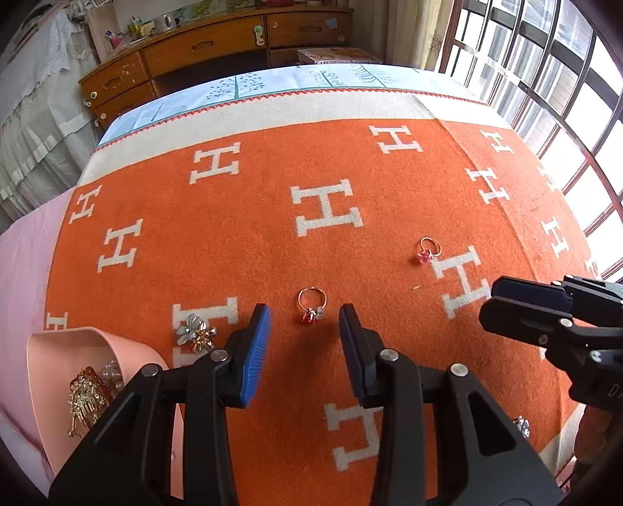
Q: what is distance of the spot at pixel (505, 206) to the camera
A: Depth: 17 cm.
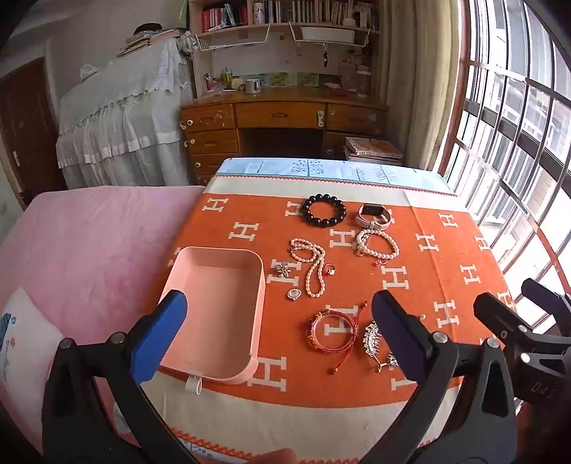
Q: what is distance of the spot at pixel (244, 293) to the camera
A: Depth: 30 cm.
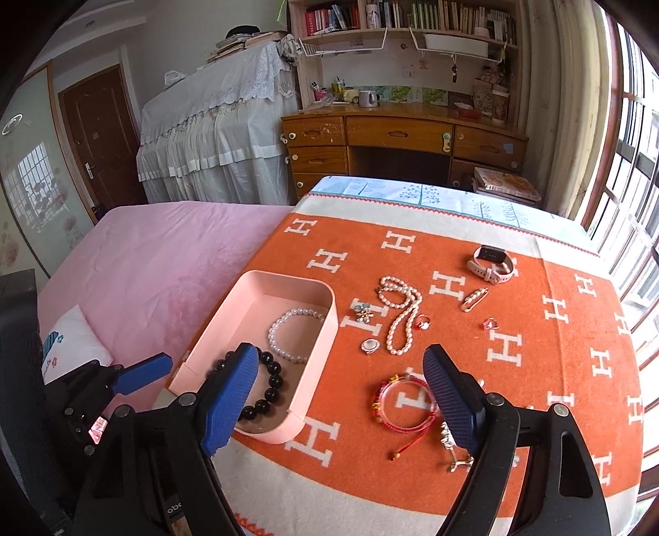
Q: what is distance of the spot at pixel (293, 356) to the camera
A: Depth: 27 cm.
